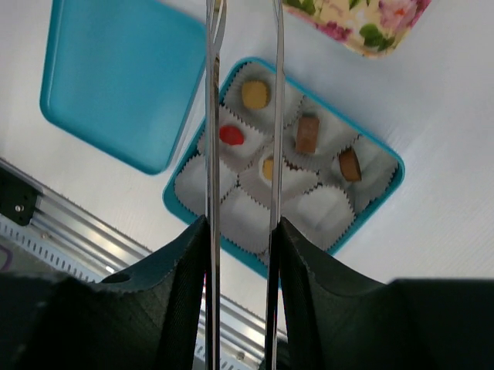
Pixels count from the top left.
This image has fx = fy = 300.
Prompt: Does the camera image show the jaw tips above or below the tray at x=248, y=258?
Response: Above.

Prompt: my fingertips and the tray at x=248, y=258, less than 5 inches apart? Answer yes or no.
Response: No.

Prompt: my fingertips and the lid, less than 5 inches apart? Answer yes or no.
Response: No.

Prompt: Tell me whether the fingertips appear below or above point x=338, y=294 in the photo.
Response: Above.

